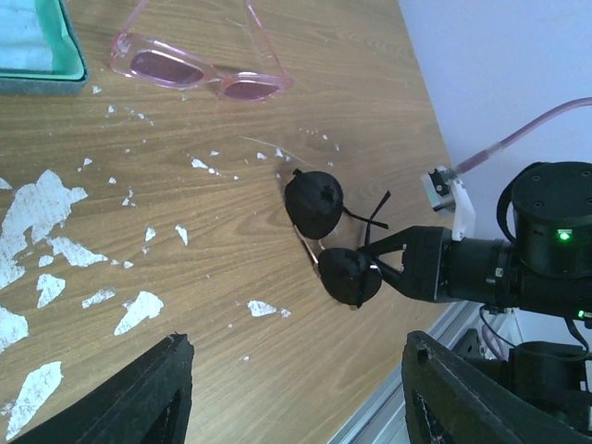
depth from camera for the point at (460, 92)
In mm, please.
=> ~681 millimeters
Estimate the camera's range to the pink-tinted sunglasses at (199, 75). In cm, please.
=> ~26.7 centimeters
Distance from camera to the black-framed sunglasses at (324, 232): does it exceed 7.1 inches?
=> yes
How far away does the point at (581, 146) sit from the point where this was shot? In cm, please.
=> ~58.1 centimeters
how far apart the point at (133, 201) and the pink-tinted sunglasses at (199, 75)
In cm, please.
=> ~10.5 centimeters
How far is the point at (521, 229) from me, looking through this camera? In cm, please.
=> ~24.4 centimeters
